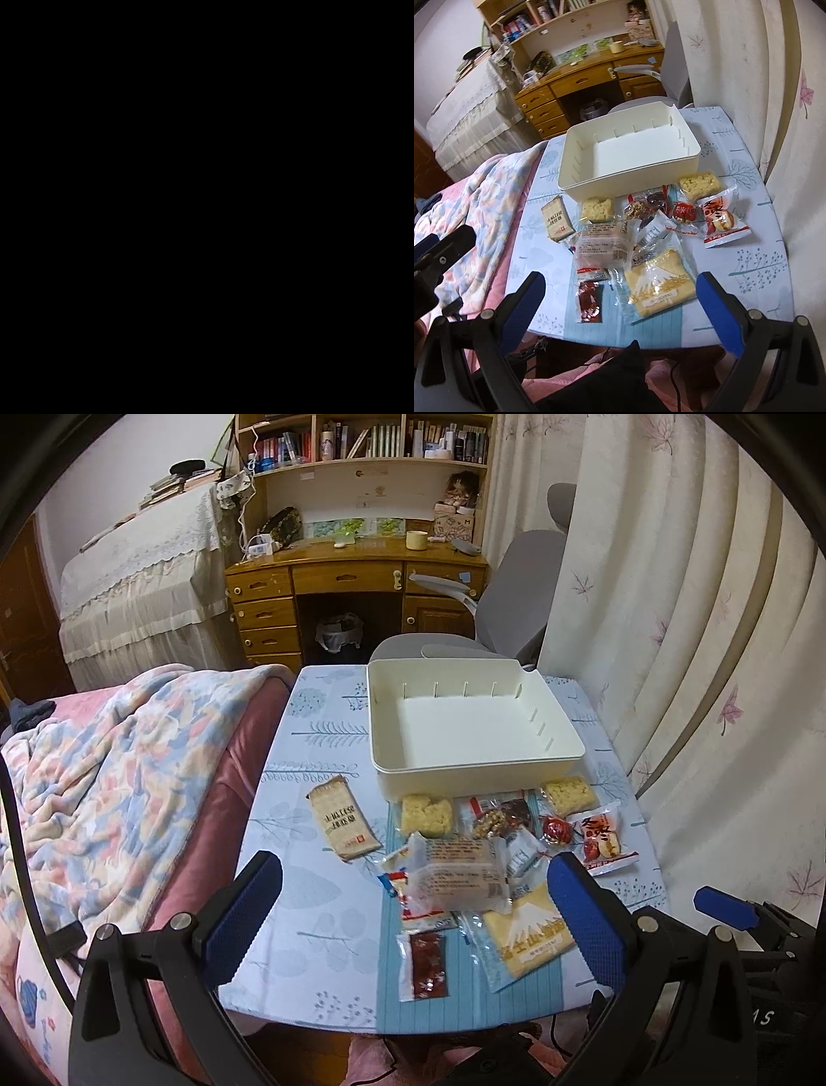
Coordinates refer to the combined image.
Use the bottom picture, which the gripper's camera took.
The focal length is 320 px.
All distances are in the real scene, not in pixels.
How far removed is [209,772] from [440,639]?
888 mm

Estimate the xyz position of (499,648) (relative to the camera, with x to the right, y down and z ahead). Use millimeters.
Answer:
(263, -345, 870)

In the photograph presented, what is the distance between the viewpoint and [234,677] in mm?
792

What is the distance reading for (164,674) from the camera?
80.1 cm

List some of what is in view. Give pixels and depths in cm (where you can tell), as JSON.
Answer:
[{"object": "clear-wrapped pale cake", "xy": [457, 871]}, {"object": "red round sweet", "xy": [557, 830], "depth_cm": 39.3}, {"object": "small dark red sachet", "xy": [427, 964], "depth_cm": 30.4}, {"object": "small table", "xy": [316, 900], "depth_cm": 35.5}, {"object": "tan packet", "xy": [342, 818], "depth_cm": 41.6}, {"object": "red-and-white packet", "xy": [601, 835], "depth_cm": 36.8}]

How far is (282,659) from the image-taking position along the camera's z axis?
1.448 meters

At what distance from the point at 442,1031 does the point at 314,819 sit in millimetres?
325

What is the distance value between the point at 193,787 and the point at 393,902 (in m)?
0.498

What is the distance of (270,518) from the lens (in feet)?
3.965

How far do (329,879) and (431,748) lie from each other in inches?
10.14

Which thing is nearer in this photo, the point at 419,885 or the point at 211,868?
the point at 419,885

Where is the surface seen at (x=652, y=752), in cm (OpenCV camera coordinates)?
(40.2, -2.0, 41.8)

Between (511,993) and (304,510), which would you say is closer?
(511,993)

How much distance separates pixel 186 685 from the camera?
0.786m

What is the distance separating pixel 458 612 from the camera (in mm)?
1255

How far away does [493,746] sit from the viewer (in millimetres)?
524

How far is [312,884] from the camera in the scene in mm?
368

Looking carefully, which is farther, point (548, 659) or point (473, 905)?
point (548, 659)
